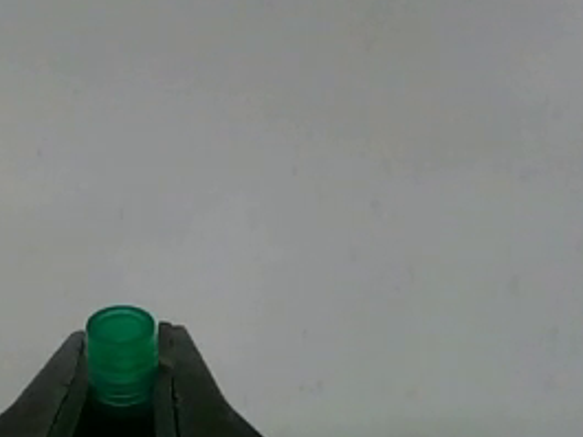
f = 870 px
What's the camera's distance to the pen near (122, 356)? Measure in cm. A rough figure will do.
12 centimeters
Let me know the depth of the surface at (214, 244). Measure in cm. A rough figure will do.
35 centimeters
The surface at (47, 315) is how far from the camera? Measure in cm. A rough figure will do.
39 centimeters
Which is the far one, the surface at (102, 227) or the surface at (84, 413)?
The surface at (102, 227)
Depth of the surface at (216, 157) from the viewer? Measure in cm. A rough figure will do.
35 centimeters
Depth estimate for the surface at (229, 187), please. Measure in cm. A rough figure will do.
35 centimeters
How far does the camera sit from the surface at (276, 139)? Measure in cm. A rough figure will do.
34 centimeters
